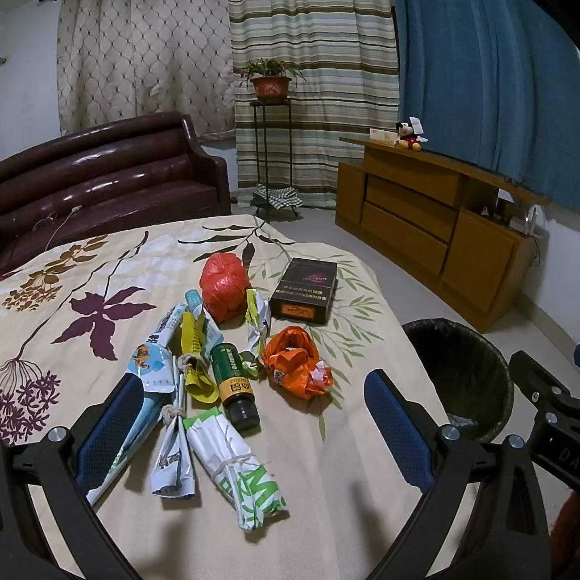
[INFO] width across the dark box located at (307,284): 2.2in
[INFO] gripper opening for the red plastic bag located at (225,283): 2.0in
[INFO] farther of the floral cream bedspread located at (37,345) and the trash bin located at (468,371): the trash bin
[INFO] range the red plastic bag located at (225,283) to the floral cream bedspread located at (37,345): 9.2in
